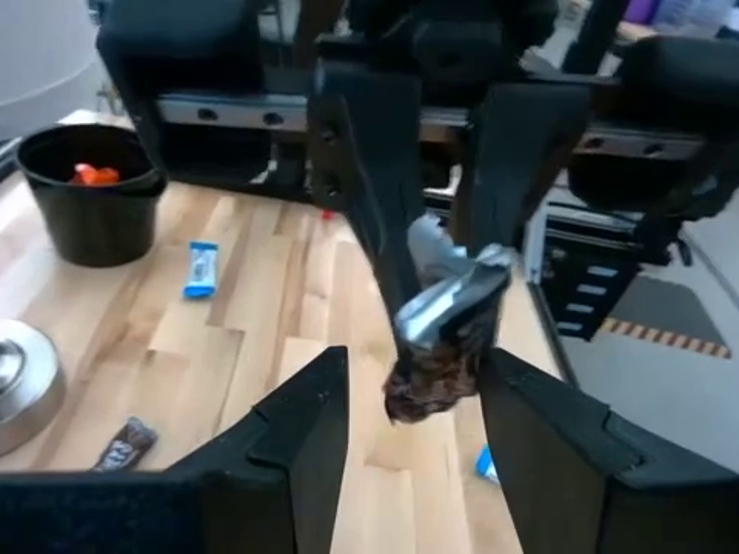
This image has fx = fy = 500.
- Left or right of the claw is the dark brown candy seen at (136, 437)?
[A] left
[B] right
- A
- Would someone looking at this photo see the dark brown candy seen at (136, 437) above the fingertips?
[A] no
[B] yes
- A
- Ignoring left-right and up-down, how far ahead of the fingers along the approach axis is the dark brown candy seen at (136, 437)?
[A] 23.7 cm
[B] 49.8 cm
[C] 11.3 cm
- A
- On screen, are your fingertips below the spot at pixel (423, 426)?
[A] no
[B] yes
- A
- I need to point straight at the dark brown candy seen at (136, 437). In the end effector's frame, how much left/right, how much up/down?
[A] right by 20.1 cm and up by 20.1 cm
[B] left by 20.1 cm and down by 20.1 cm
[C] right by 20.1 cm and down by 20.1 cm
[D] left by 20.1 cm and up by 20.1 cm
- B
